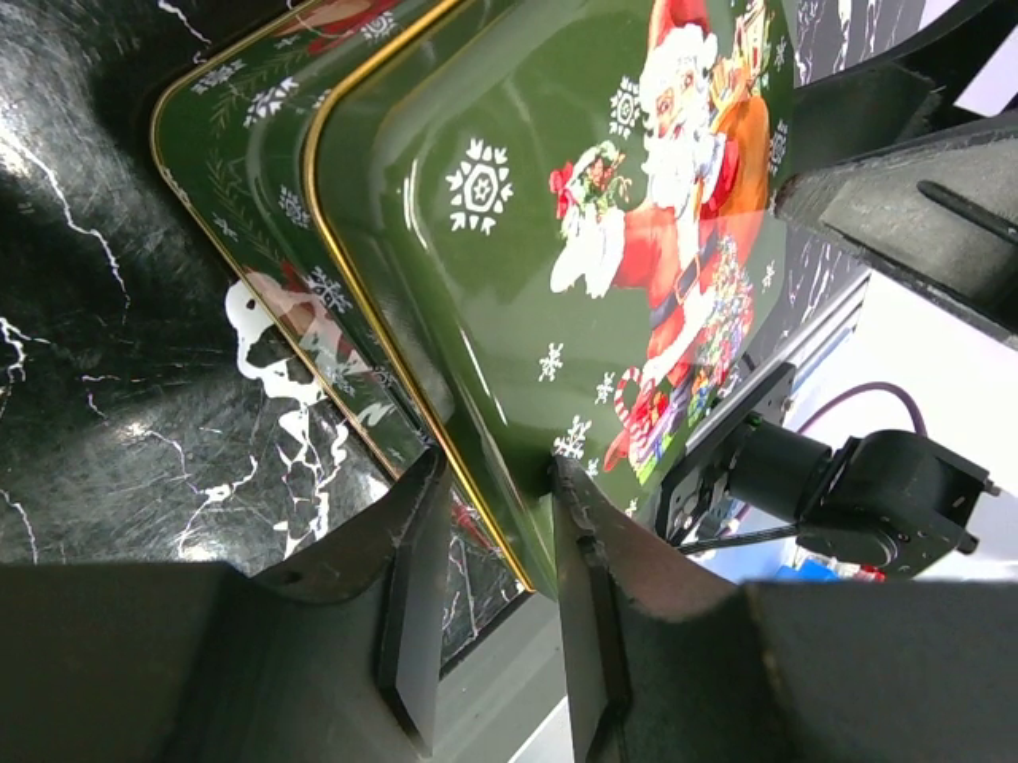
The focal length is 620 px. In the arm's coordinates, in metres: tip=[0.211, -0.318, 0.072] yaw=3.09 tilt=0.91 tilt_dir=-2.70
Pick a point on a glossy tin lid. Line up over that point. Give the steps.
Glossy tin lid: at (543, 182)
Where the gripper would land: (503, 467)
Error right in the image ~ 0.002 m
Error up in the image ~ 0.067 m
Image right, in the arm's axes = (cos(yaw), sin(yaw)) = (cos(3.09), sin(3.09)) = (-0.999, 0.052)
Image up, in the arm's axes = (-sin(yaw), cos(yaw)) = (-0.052, -0.999)
Move = error right * image right + error up * image up = 0.002 * (-0.999, 0.052) + 0.067 * (-0.052, -0.999) = (-0.005, -0.067) m
New position = tip + move = (0.211, -0.318) + (-0.005, -0.067) = (0.206, -0.385) m
Length of the move = sqrt((-0.005)**2 + (-0.067)**2) = 0.067 m
Lined up before moving (within 0.02 m)? 0.067 >= 0.02, so no
